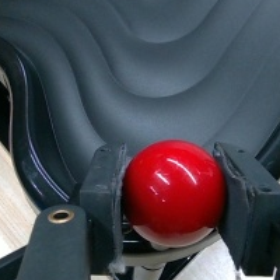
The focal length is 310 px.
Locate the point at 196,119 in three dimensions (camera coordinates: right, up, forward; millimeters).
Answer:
(30, 11, 161)

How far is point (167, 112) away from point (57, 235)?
116 millimetres

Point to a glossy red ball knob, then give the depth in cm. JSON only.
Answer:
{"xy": [175, 192], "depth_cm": 8.2}

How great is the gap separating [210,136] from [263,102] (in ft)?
0.10

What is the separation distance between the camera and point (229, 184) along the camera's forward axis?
0.09m

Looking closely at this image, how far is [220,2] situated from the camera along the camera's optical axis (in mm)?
173

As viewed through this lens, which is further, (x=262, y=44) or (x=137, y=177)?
(x=262, y=44)

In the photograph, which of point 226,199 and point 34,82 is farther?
point 34,82

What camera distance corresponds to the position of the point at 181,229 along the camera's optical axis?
0.08 metres

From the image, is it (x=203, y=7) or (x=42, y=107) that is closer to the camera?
(x=42, y=107)

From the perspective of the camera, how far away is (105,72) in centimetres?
18.4

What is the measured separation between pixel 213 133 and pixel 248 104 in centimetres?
2.2

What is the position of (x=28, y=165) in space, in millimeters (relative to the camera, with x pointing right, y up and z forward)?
(-44, -10, 121)

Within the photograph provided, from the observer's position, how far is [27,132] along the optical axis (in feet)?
0.43

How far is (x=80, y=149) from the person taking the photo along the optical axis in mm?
158

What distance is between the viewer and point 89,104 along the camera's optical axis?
175 millimetres

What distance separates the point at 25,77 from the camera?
0.15 m

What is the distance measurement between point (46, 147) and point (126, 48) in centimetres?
8.7
